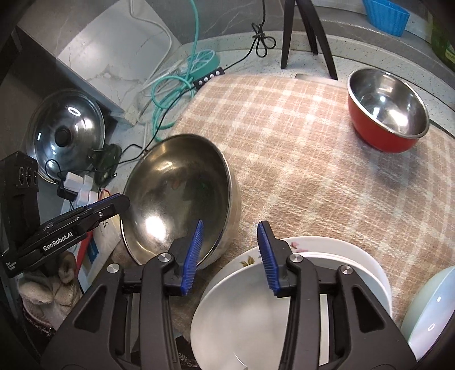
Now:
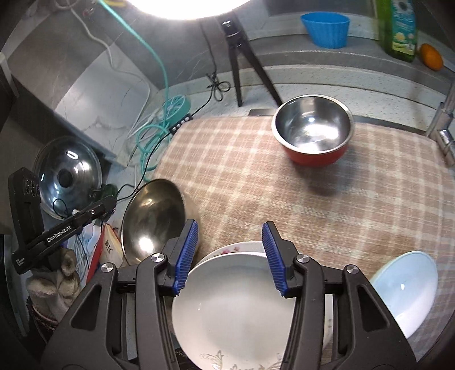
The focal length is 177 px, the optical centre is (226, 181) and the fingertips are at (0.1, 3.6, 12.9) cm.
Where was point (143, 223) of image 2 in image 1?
[153, 195]
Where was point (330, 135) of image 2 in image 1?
[399, 121]
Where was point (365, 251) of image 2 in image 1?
[419, 257]
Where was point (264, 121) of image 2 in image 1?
[320, 87]
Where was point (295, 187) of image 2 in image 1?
[361, 171]
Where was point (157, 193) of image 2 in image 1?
[176, 155]
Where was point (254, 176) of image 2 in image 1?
[313, 148]
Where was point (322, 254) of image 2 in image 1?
[382, 256]
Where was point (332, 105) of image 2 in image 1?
[406, 90]
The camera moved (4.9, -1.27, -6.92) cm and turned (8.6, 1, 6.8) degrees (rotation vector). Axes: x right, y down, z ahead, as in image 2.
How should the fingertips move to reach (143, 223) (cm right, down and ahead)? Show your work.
Match in image 1: (153, 195)
Lens distortion: too large to triangulate
Depth by eye ≈ 25.2 cm
Right of the camera ≈ -13.1 cm
Down from the camera ≈ 6.7 cm
From the fingertips = (right, down, depth) - fingertips = (-13.1, 6.7, 25.2) - (0.1, 3.6, 12.9) = (-13.2, 3.1, 12.3) cm
Between the fingers? no
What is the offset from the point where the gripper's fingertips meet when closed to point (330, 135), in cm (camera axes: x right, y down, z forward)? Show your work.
Match in image 1: (399, 121)
Lens distortion: too large to triangulate
Depth by eye ≈ 20.1 cm
Right of the camera ≈ 13.9 cm
Down from the camera ≈ -6.2 cm
From the fingertips = (right, down, depth) - fingertips = (13.9, -6.2, 20.1) - (0.1, 3.6, 12.9) = (13.8, -9.8, 7.2) cm
Between the fingers? no
